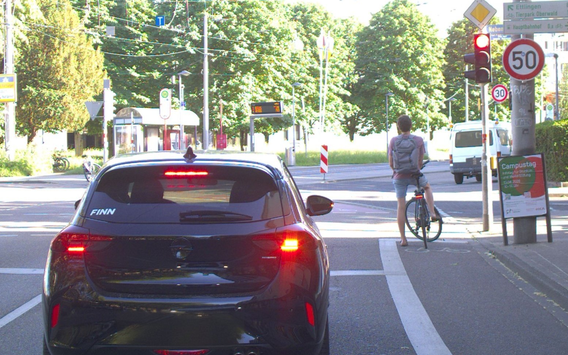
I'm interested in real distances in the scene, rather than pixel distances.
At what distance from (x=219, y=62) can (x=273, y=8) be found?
15.9 ft

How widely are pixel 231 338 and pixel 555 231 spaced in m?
14.2

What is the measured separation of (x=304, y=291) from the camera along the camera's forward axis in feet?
23.0

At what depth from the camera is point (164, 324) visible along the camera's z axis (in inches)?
273

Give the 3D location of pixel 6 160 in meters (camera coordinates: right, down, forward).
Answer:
(-12.41, -0.76, 55.61)

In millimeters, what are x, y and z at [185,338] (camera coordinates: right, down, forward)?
(-536, 871, 6826)

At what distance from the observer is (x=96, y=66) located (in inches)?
2495

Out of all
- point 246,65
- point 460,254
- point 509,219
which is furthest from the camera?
point 246,65

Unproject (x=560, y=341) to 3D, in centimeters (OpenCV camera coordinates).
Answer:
(211, 124, 960)

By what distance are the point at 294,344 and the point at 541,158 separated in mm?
32351

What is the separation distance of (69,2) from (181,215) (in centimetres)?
5819

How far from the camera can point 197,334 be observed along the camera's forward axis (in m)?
6.91

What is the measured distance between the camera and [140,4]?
76.2 meters

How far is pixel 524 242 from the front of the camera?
1816cm

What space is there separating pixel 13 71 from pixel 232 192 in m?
49.6

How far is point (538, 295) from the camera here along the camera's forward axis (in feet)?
40.8

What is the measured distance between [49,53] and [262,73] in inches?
679

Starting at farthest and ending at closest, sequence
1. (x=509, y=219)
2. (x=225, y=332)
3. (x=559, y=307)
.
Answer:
(x=509, y=219) > (x=559, y=307) > (x=225, y=332)

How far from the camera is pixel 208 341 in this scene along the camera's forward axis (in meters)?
6.87

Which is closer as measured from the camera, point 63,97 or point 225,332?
point 225,332

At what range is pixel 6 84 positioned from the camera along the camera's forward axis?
5582 cm

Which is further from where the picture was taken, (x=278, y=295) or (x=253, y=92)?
(x=253, y=92)
